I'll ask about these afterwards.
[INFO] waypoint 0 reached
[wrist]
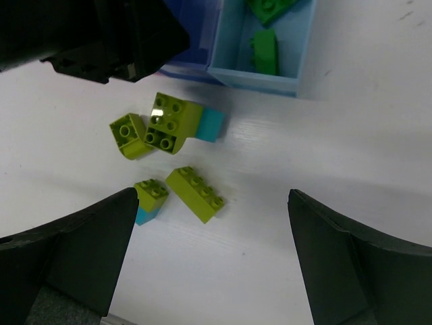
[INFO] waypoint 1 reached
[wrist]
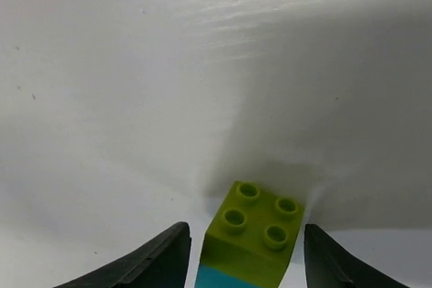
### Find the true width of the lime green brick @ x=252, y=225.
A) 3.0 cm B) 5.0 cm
A) 3.0 cm

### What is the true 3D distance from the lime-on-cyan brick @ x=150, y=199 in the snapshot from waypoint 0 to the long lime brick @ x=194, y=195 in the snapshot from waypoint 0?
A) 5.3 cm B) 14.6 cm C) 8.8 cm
A) 5.3 cm

